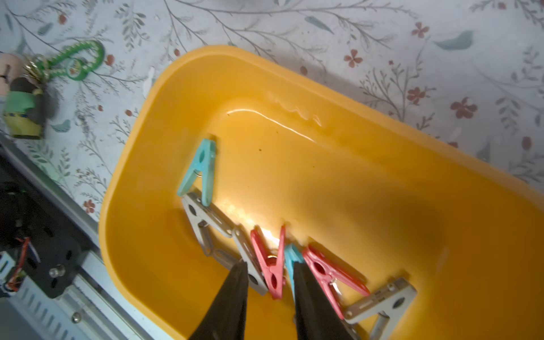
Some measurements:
How far ahead, along the approach direction, is the teal-blue clothespin at (203, 164) from the gripper fingers (centimeters)? Return JSON.
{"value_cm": 8.9}

How far vertically does the teal-blue clothespin at (203, 164) sit from the gripper's forward line, in the gripper's own frame (centimeters)? Return JSON. Count up as positive.
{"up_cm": 1.4}

Along the direction of approach, how far does the red peg at (325, 271) lie ahead of the tips (centimeters)? Return JSON.
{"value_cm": 4.1}

By how much, and which way, is the teal-blue clothespin at (203, 164) off to the side of the gripper (centimeters)? Return JSON. Count right as positive.
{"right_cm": -6.1}

Relative to the hand, does the red peg at (325, 271) fall on the left or right? Return JSON.
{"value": "right"}

